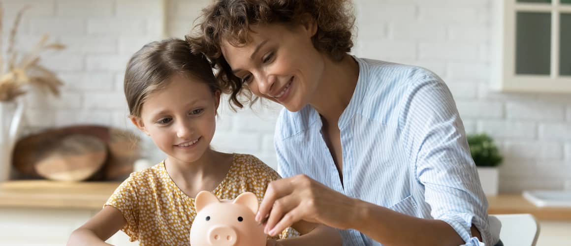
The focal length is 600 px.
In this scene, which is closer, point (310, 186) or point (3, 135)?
point (310, 186)

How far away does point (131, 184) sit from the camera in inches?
52.4

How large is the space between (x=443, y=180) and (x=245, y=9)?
1.77ft

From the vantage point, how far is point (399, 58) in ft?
9.10

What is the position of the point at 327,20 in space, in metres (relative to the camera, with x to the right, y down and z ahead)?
(0.10, -0.24, 1.43)

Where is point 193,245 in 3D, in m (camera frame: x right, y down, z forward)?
(-0.15, 0.20, 0.99)

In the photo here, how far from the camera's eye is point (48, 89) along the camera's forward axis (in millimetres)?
2918

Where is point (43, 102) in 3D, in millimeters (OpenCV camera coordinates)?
(-1180, -99, 2928)

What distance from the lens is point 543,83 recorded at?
262cm

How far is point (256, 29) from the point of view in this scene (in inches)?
50.6

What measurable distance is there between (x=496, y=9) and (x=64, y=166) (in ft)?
6.84

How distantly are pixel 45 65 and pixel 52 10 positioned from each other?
0.27 m

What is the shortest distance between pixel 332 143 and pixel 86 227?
0.65 m

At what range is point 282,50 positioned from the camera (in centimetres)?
129

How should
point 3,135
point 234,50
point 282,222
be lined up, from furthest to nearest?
point 3,135 > point 234,50 > point 282,222

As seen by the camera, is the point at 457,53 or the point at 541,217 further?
the point at 457,53

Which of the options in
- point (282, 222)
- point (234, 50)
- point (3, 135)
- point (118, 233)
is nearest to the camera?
point (282, 222)

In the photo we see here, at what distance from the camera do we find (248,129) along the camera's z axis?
2.85 m

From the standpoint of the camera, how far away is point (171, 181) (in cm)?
136

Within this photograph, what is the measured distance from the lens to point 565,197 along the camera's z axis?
262 centimetres

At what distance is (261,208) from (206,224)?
3.9 inches

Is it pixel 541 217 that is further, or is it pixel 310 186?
pixel 541 217

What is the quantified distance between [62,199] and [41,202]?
9 cm
